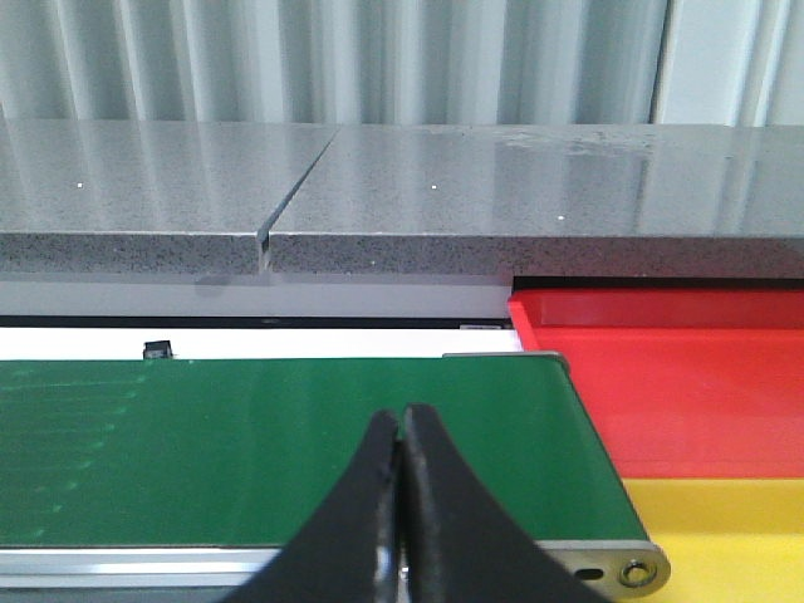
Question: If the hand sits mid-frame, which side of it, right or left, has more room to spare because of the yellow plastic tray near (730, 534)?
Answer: Left.

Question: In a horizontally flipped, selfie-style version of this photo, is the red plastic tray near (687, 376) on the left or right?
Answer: Left.

